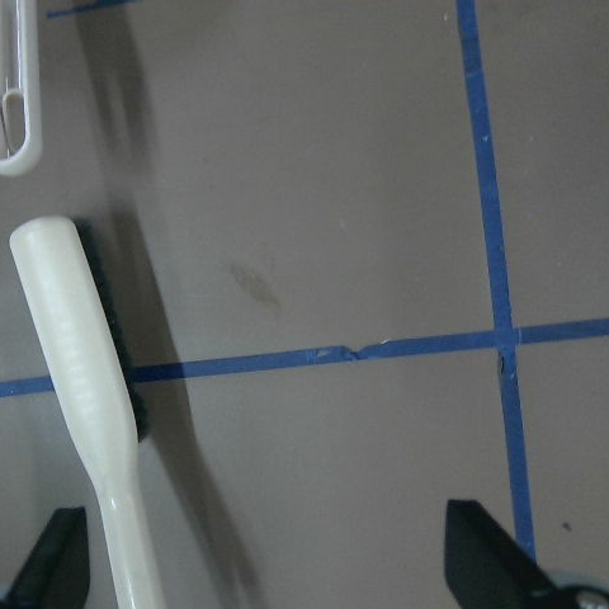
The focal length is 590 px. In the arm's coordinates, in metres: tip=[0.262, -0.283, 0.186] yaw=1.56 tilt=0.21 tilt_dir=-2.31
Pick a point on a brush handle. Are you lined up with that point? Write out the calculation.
Brush handle: at (61, 294)
Going straight down, the gripper lands at: (290, 409)
Gap right in the picture ≈ -0.122 m
Gap up in the picture ≈ 0.069 m
Picture right, in the arm's axes = (cos(yaw), sin(yaw)) = (cos(1.56), sin(1.56)) = (0.011, 1.000)
Picture up, in the arm's axes = (-sin(yaw), cos(yaw)) = (-1.000, 0.011)
Move = gap right · picture right + gap up · picture up = -0.122 · (0.011, 1.000) + 0.069 · (-1.000, 0.011) = (-0.070, -0.121) m
Goal = tip + move = (0.262, -0.283) + (-0.070, -0.121) = (0.192, -0.404) m
Length of the move = √((-0.070)² + (-0.121)²) = 0.140 m
Lined up (within 0.02 m)? 0.140 ≥ 0.02, so no
